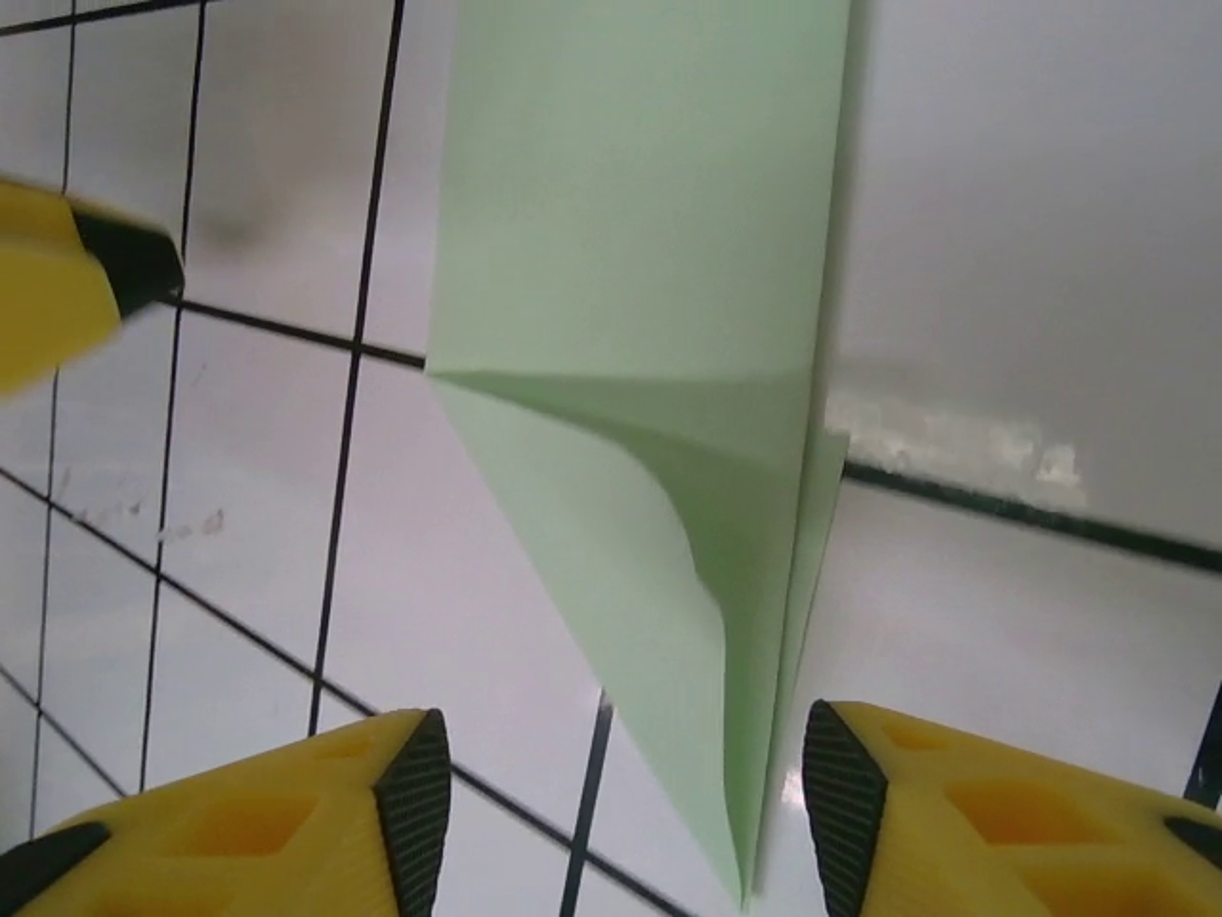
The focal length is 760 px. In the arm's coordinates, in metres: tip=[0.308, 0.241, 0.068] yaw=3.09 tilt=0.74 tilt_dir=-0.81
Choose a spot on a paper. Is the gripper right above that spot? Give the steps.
Paper: pixel (631, 287)
Going straight down, the gripper lands at: (797, 650)
Gap right in the image ≈ -0.033 m
Gap up in the image ≈ 0.072 m
Image right, in the arm's axes = (cos(yaw), sin(yaw)) = (cos(3.09), sin(3.09)) = (-0.999, 0.052)
Image up, in the arm's axes = (-sin(yaw), cos(yaw)) = (-0.052, -0.999)
Move = gap right × image right + gap up × image up = -0.033 × (-0.999, 0.052) + 0.072 × (-0.052, -0.999) = (0.029, -0.074) m
Goal = tip + move = (0.308, 0.241) + (0.029, -0.074) = (0.337, 0.167) m
Length of the move = √(0.029² + (-0.074)²) = 0.079 m
Lined up (within 0.02 m)? 0.079 ≥ 0.02, so no
